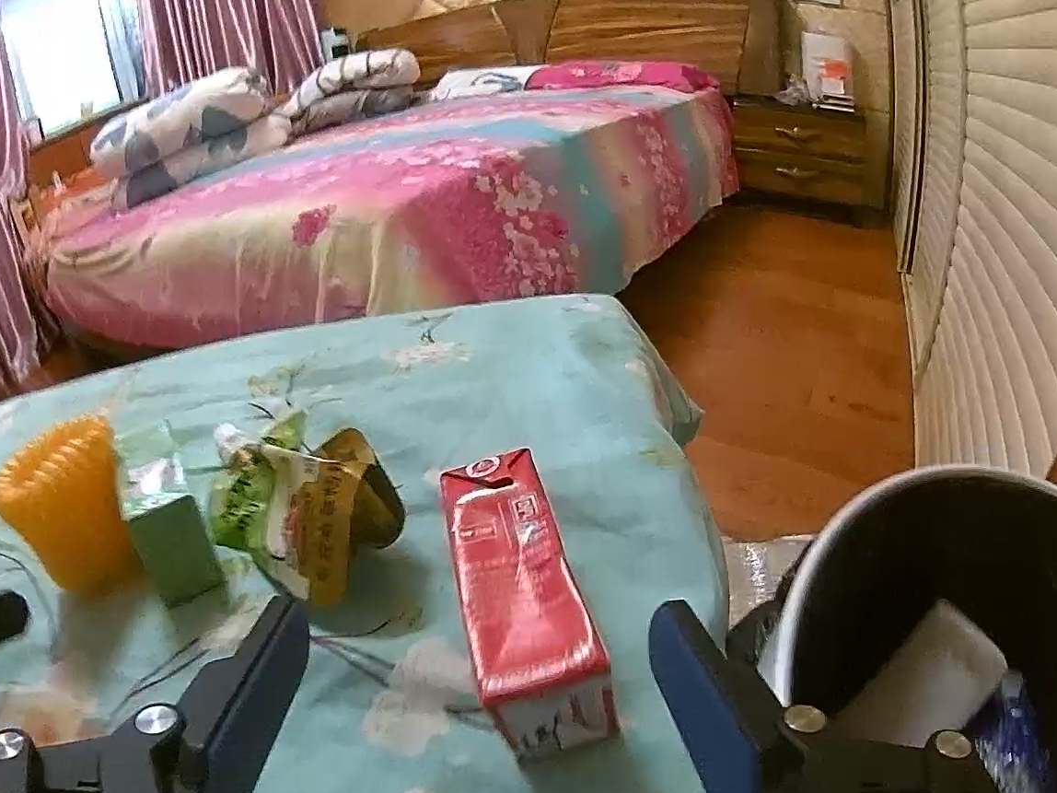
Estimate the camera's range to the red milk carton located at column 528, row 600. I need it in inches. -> 5.6 inches.
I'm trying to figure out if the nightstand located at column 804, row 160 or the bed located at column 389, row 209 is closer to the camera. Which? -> The bed.
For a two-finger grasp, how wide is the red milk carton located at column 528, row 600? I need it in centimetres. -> 3.0 centimetres.
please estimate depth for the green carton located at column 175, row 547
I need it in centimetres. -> 20.7 centimetres.
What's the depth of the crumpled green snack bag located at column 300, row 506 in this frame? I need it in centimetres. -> 19.7 centimetres.
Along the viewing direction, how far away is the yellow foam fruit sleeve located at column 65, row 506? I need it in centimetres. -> 20.1 centimetres.
